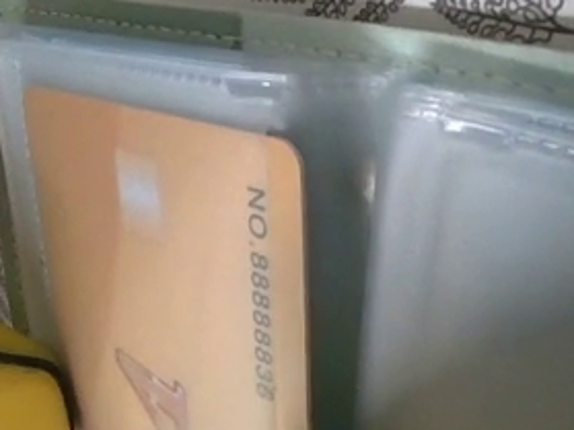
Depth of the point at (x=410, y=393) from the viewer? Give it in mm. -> About 83 mm from the camera.
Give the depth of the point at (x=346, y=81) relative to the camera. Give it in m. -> The point at (x=346, y=81) sits about 0.081 m away.
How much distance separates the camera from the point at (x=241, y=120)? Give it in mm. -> Close to 88 mm.
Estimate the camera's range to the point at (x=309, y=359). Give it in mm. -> 89 mm, roughly.
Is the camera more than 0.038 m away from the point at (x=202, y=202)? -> Yes
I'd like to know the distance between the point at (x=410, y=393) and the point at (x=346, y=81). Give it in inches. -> The distance is about 1.3 in.
